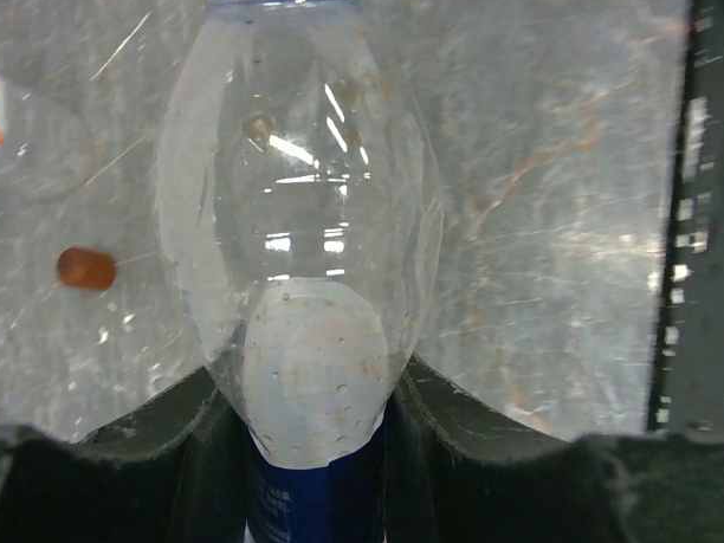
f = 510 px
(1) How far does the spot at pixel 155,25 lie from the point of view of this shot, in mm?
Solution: 388 millimetres
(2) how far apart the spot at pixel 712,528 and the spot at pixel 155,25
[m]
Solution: 0.45 metres
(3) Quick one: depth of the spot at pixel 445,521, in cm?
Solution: 7 centimetres
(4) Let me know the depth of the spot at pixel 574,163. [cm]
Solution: 30 centimetres
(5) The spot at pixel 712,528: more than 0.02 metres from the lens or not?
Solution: Yes
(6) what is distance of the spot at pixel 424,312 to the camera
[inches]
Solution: 12 inches
